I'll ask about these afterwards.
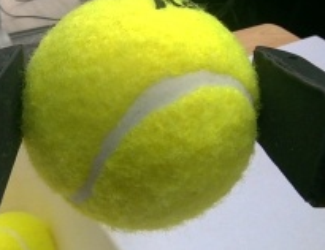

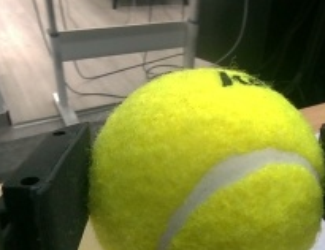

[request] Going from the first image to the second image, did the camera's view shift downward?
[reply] No.
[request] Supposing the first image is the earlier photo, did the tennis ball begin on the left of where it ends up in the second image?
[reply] Yes.
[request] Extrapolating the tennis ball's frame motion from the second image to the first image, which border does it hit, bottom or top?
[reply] Top.
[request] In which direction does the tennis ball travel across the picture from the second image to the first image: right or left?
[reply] Left.
